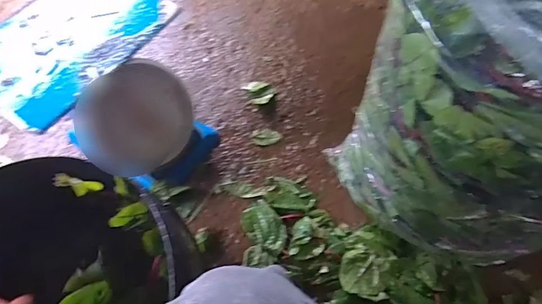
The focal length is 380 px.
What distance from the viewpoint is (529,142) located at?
0.332 metres

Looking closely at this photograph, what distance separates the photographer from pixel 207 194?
750 millimetres

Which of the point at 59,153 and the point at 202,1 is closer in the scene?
the point at 59,153

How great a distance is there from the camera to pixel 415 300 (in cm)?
60.9

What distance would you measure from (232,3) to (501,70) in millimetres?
830

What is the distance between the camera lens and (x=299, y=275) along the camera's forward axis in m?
0.647

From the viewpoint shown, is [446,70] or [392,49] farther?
[392,49]

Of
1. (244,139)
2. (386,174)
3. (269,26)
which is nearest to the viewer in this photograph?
(386,174)

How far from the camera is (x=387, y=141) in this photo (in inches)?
19.48

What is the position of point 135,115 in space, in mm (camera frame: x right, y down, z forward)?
(-249, -68, 700)

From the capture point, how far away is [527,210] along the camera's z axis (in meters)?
0.436

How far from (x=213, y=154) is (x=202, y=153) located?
0.090 ft

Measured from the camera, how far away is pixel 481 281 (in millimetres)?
624

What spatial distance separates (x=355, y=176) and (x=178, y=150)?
0.342 m

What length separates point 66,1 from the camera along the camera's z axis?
64.3 cm

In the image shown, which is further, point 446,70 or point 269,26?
point 269,26

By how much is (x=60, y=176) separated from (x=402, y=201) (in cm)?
43.1

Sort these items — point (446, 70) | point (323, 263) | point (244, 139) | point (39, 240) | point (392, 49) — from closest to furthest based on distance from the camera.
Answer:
point (446, 70)
point (392, 49)
point (39, 240)
point (323, 263)
point (244, 139)

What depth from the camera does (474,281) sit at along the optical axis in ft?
2.052

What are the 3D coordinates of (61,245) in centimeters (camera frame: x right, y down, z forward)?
(-25.5, 11.4, 46.3)

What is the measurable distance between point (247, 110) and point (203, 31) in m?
0.288

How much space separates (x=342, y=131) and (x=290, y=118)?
0.115m

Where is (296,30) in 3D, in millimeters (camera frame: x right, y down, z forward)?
(65, -308, 967)
